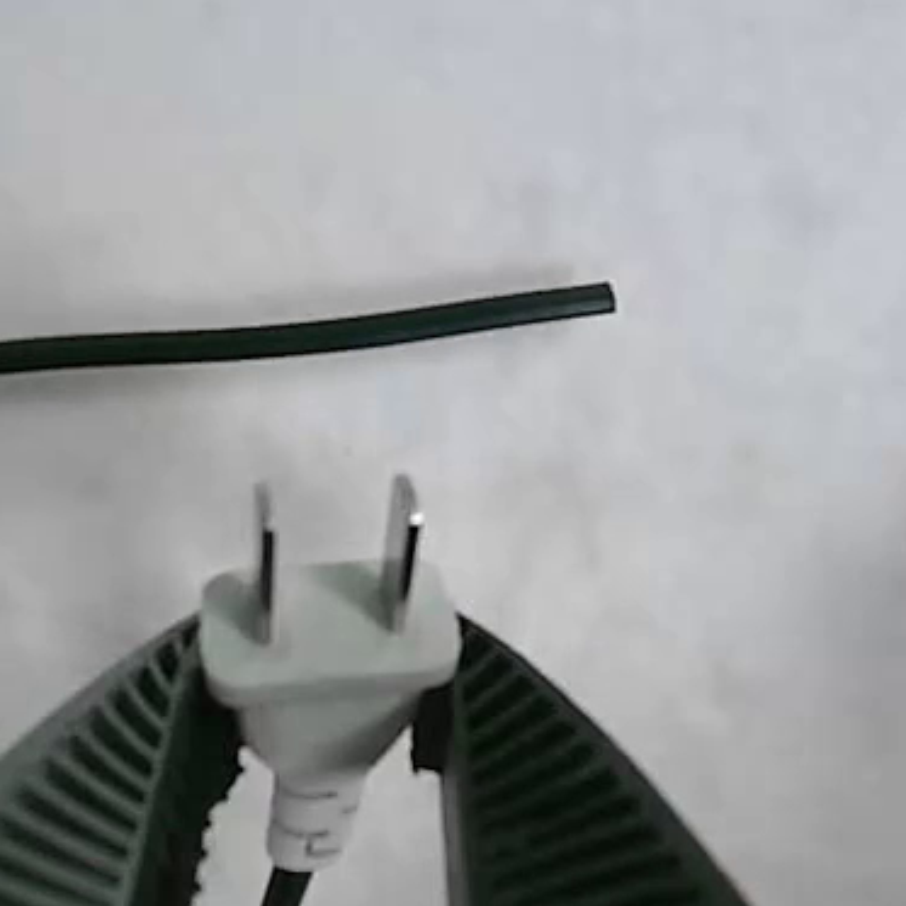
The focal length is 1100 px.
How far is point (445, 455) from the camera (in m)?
0.180
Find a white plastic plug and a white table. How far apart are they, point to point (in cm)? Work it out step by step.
White plastic plug: at (316, 632), depth ≈ 12.0 cm
White table: at (824, 81), depth ≈ 17.7 cm
Offset in the image plane ≈ 11.2 cm
Depth offset = 17.7 - 12.0 = 5.7 cm
Total distance = √(offset in the image plane² + depth offset²) = √(11.2² + 5.7²) = 12.6 cm
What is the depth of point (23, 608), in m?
0.172
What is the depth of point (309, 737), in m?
0.121
